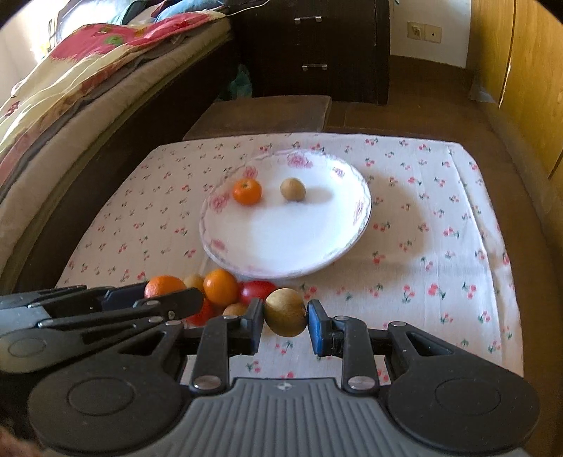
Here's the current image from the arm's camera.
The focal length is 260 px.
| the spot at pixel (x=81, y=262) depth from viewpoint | 30.9 centimeters. |
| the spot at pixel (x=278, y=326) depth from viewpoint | 13.4 centimeters. |
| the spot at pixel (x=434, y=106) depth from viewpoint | 85.0 centimeters. |
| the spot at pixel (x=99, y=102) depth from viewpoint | 34.9 centimeters. |
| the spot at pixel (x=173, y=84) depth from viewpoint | 52.8 centimeters. |
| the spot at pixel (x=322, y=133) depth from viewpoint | 38.1 centimeters. |
